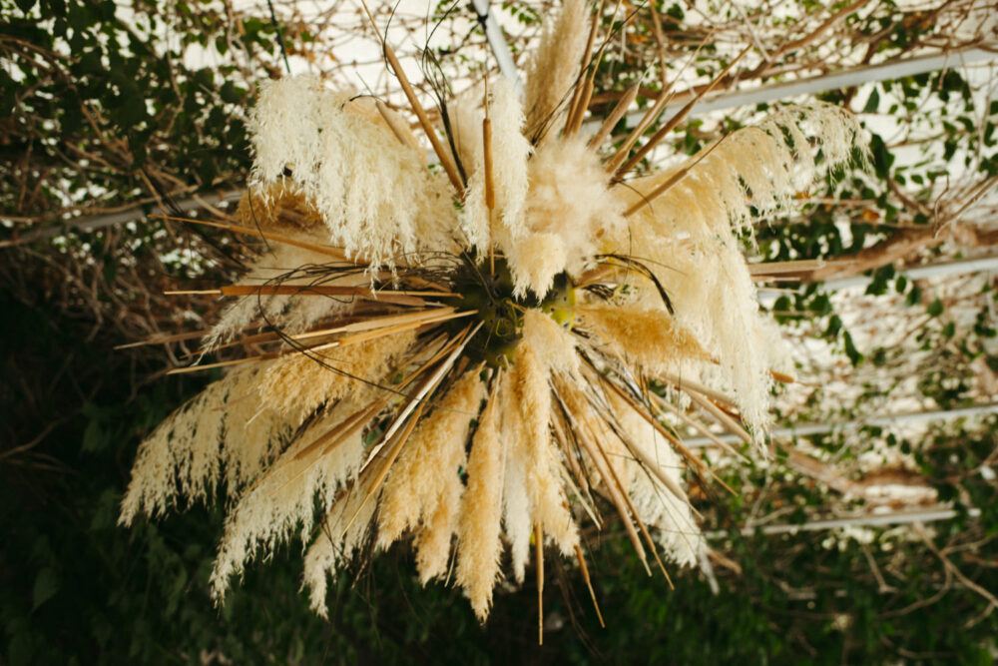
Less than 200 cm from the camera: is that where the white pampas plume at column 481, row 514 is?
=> yes
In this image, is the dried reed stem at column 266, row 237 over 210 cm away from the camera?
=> no
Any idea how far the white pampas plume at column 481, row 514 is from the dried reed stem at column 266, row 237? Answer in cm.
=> about 66 cm
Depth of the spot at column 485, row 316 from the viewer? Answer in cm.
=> about 158 cm
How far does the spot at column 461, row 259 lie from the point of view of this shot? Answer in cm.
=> about 159 cm
